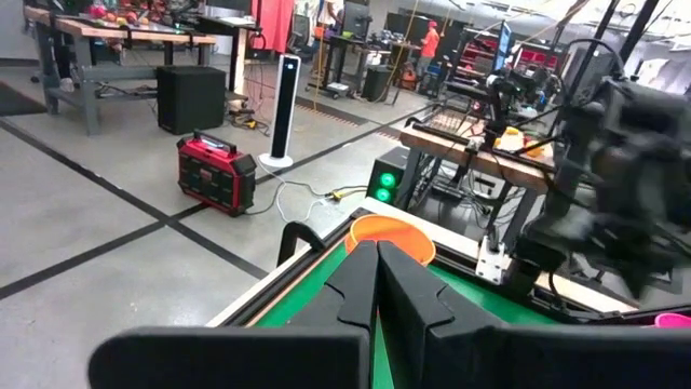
From the lens, the surface at (144, 24) is about 3.1 m away.
The camera is separated from the surface at (285, 158) by 3.2 m.
The camera is separated from the surface at (183, 23) by 3.5 m.
The z-distance from the camera to the surface at (16, 241) is 1.7 m.
The surface at (222, 147) is at a depth of 2.2 m.
